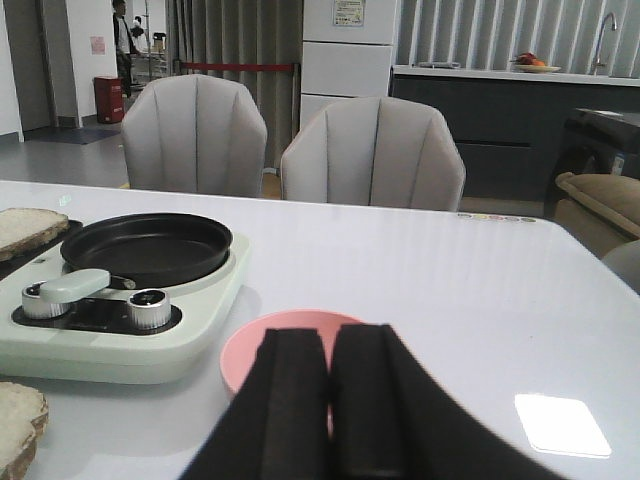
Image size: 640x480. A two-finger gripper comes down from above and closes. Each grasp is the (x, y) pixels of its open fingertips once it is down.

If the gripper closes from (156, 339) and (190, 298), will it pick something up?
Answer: No

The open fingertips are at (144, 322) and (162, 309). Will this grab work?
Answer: No

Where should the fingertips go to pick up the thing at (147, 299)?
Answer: [[113, 319], [184, 310]]

